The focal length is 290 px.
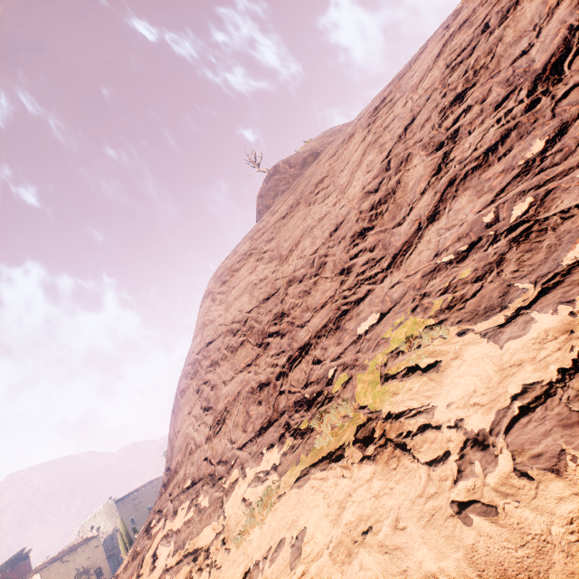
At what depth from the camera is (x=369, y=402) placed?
3.15 m

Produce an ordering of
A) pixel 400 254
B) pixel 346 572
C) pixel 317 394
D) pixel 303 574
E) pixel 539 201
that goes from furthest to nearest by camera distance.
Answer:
pixel 400 254 → pixel 317 394 → pixel 539 201 → pixel 303 574 → pixel 346 572

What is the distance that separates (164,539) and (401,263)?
6.96 meters

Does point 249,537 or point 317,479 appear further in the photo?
point 249,537

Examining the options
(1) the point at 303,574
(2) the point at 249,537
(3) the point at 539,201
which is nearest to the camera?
(1) the point at 303,574

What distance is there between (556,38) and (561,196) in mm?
3169

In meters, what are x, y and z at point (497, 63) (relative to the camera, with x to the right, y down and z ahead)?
(3.57, -3.89, 4.98)

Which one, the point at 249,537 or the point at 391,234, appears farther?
the point at 391,234

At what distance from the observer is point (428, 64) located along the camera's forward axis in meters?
7.54

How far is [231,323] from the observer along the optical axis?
10164 mm

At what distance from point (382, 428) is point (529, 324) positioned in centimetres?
145

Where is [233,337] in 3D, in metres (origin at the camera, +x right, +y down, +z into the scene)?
(-1.80, 1.57, 9.38)

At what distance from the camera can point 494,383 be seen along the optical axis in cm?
192

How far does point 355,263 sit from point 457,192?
7.57 ft

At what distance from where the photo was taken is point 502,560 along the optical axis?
1.20m

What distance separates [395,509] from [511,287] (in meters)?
1.97

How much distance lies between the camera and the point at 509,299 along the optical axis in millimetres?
2371

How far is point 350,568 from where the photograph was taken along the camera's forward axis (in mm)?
1783

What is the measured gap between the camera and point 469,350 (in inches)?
91.0

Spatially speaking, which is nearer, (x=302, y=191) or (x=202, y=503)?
(x=202, y=503)

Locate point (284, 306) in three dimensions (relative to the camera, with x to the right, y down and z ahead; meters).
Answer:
(-0.14, 0.47, 8.05)

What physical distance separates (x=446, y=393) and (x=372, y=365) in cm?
144

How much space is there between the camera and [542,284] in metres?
2.20
